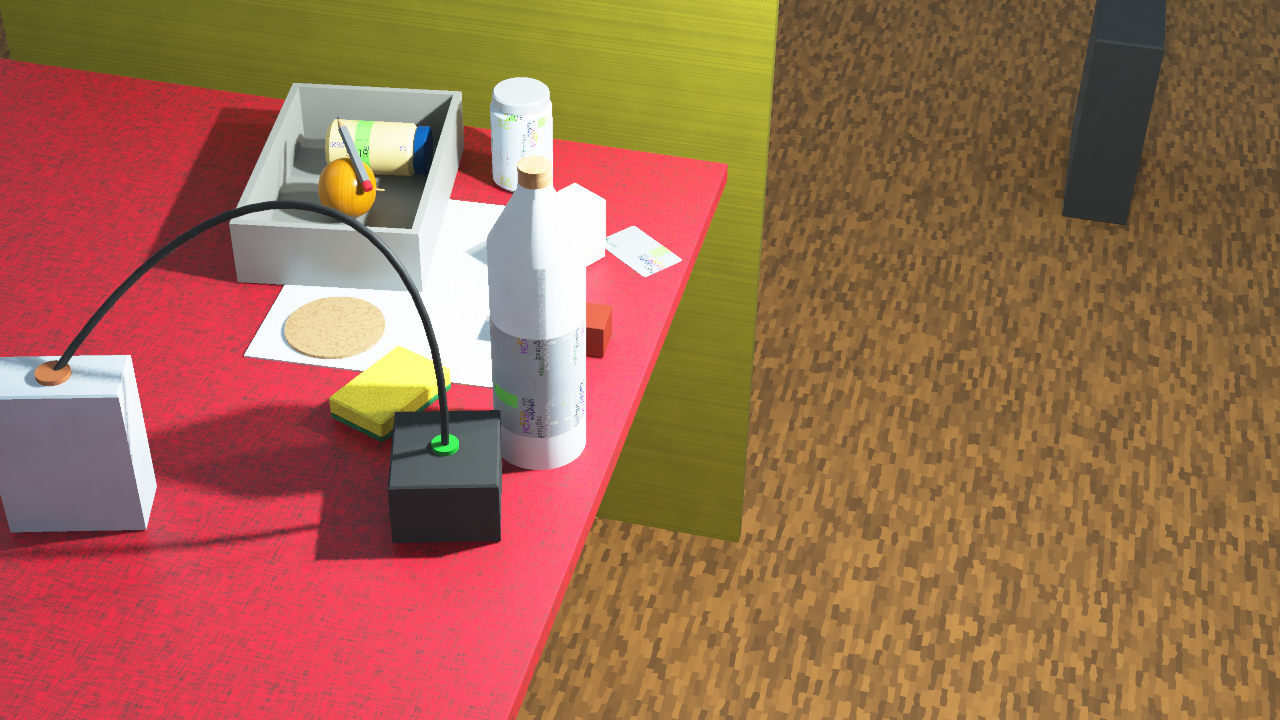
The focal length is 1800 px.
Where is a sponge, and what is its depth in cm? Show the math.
Pixel: (387, 392)
Edges: (348, 425), (432, 362)
Size in the image = √((432 - 348)² + (425 - 362)²) = 105 px
Physical size ≈ 10.7 cm
Distance = focal length · physical size / size in the image = 1800 · 10.7 / 105 = 183.4 cm
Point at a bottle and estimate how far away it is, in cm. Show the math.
Pixel: (538, 323)
Edges: (489, 312), (585, 312)
Size in the image = 585 - 489 = 96 px
Physical size ≈ 8.6 cm
Distance = focal length · physical size / size in the image = 1800 · 8.6 / 96 = 161.2 cm
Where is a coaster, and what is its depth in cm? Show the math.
Pixel: (335, 327)
Edges: (285, 333), (384, 322)
Size in the image = √((384 - 285)² + (333 - 322)²) = 100 px
Physical size ≈ 10.2 cm
Distance = focal length · physical size / size in the image = 1800 · 10.2 / 100 = 183.6 cm
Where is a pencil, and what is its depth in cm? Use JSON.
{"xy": [354, 156], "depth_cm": 198.0}
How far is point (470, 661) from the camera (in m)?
1.51
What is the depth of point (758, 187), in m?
2.42
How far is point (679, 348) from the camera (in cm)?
262.1
